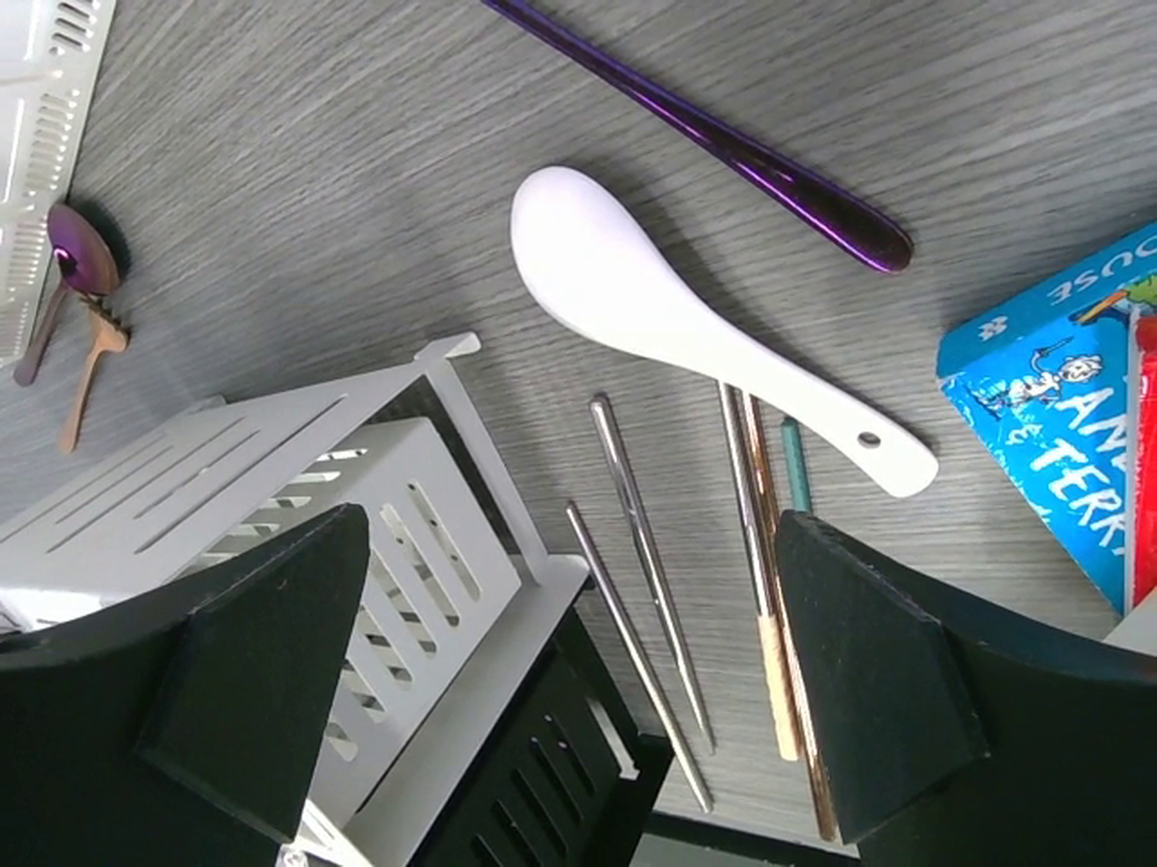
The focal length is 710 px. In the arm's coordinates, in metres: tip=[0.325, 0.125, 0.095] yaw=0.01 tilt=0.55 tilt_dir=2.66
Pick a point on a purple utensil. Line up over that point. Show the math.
Purple utensil: pixel (834, 212)
Spot straight below the gripper: (686, 375)
Error right in the image: about 0.028 m
Error up in the image: about 0.048 m
Image right, in the arm's axes = (cos(yaw), sin(yaw)) = (cos(0.01), sin(0.01)) = (1.000, 0.010)
Image up, in the arm's axes = (-sin(yaw), cos(yaw)) = (-0.010, 1.000)
Move = error right * image right + error up * image up = 0.028 * (1.000, 0.010) + 0.048 * (-0.010, 1.000) = (0.028, 0.048) m
Target = tip + move = (0.325, 0.125) + (0.028, 0.048) = (0.353, 0.173) m
Distance to move = sqrt(0.028^2 + 0.048^2) = 0.056 m
Lined up to begin with (within 0.02 m)? 0.056 >= 0.02, so no
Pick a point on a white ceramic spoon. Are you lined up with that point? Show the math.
White ceramic spoon: pixel (592, 266)
Spot straight below the gripper: (686, 375)
Error right in the image: about -0.027 m
Error up in the image: about 0.029 m
Image right, in the arm's axes = (cos(yaw), sin(yaw)) = (cos(0.01), sin(0.01)) = (1.000, 0.010)
Image up, in the arm's axes = (-sin(yaw), cos(yaw)) = (-0.010, 1.000)
Move = error right * image right + error up * image up = -0.027 * (1.000, 0.010) + 0.029 * (-0.010, 1.000) = (-0.027, 0.029) m
Target = tip + move = (0.325, 0.125) + (-0.027, 0.029) = (0.298, 0.154) m
Distance to move = sqrt((-0.027)^2 + 0.029^2) = 0.040 m
Lined up (within 0.02 m)? 0.040 >= 0.02, so no
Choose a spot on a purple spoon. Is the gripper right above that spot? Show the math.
Purple spoon: pixel (85, 262)
Spot straight below the gripper: (686, 375)
Error right in the image: about -0.276 m
Error up in the image: about -0.018 m (measured in the arm's xy plane; from this camera angle, the point appears above the landing spot)
Image right, in the arm's axes = (cos(yaw), sin(yaw)) = (cos(0.01), sin(0.01)) = (1.000, 0.010)
Image up, in the arm's axes = (-sin(yaw), cos(yaw)) = (-0.010, 1.000)
Move = error right * image right + error up * image up = -0.276 * (1.000, 0.010) + (-0.018) * (-0.010, 1.000) = (-0.276, -0.021) m
Target = tip + move = (0.325, 0.125) + (-0.276, -0.021) = (0.049, 0.104) m
Distance to move = sqrt((-0.276)^2 + (-0.021)^2) = 0.277 m
Lined up (within 0.02 m)? 0.277 >= 0.02, so no
